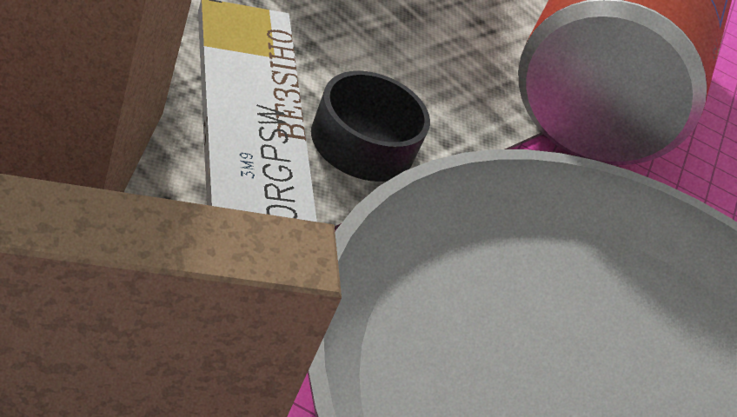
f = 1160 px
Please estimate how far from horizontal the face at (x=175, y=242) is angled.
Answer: 0°
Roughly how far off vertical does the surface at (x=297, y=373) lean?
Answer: 0°
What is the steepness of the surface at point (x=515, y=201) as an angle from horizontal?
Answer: 37°
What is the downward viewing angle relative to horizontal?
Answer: 42°
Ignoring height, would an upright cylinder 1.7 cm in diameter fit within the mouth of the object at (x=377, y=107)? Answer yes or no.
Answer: yes
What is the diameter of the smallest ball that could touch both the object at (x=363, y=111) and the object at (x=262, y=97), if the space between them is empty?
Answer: 0.4 cm
